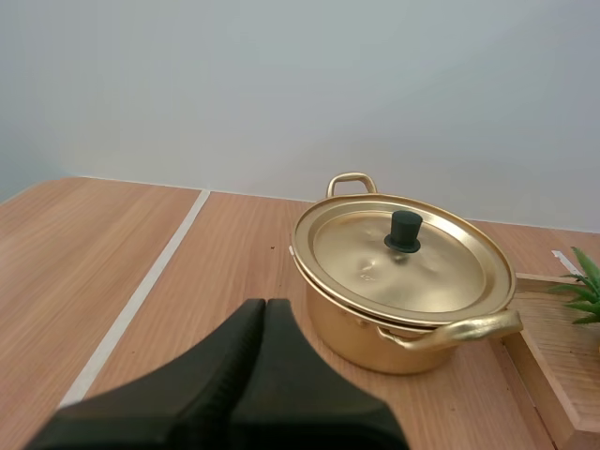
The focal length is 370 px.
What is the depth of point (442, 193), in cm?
47.7
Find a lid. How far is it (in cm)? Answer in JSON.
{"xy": [397, 258], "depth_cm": 26.7}
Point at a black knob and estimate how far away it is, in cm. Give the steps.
Position in the image: (400, 239)
Edges: (402, 251), (404, 211)
Apparent span = sqrt((404 - 402)**2 + (251 - 211)**2) = 40 px
Real span ~ 3.0 cm
Distance = focal length * real span / apparent span = 370 * 3.0 / 40 = 27.8 cm
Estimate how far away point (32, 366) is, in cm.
24.9
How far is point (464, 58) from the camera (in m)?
0.389
